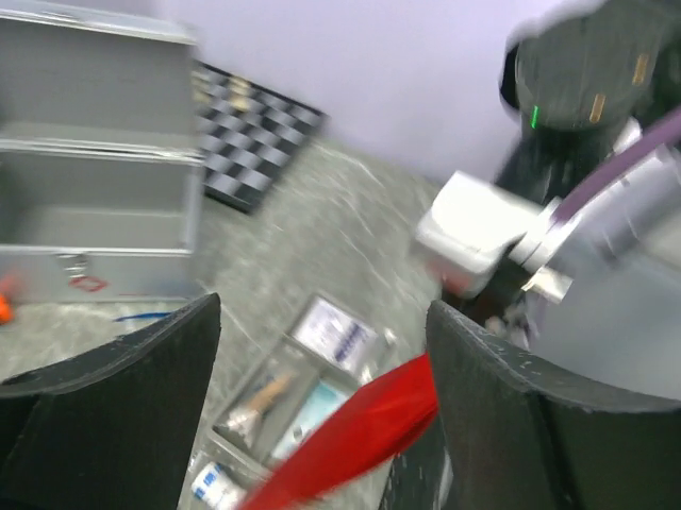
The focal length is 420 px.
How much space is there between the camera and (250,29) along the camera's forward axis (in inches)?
30.57

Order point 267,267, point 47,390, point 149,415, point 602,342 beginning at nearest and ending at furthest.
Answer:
point 47,390, point 149,415, point 267,267, point 602,342

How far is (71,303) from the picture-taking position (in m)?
0.53

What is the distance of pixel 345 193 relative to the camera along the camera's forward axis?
755 mm

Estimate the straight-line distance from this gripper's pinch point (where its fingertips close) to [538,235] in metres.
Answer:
0.10

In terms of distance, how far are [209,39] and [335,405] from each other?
73.7 cm

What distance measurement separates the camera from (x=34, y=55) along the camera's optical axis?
17.86 inches

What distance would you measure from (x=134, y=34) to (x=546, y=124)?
0.43 metres

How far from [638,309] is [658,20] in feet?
2.37

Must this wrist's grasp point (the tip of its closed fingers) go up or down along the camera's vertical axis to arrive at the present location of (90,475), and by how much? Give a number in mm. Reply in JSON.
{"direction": "down", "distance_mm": 21}

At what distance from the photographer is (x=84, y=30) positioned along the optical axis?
430 millimetres

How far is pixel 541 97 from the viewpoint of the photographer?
7.73 inches

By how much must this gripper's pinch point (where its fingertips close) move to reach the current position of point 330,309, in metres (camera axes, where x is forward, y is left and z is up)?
(0.417, 0.006, -0.053)

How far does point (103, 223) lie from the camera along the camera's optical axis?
23.64 inches

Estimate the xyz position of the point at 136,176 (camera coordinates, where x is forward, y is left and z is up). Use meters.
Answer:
(0.575, 0.281, 0.112)

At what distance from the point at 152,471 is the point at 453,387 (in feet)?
0.25

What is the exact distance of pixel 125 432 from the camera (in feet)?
0.27

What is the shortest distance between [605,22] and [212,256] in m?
0.54

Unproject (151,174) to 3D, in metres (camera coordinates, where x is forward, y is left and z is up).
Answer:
(0.575, 0.260, 0.115)

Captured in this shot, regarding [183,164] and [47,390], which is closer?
[47,390]

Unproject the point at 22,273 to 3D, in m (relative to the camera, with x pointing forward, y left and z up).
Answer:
(0.468, 0.360, -0.018)

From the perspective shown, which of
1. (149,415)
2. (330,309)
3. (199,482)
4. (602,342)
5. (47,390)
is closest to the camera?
(47,390)

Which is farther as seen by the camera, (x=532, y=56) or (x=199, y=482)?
(x=199, y=482)

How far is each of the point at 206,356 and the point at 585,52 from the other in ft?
0.68

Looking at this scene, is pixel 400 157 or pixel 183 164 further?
pixel 400 157

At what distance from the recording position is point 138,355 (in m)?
0.09

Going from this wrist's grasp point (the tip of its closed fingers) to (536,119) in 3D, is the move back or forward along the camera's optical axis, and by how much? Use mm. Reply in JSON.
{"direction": "forward", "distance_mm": 56}
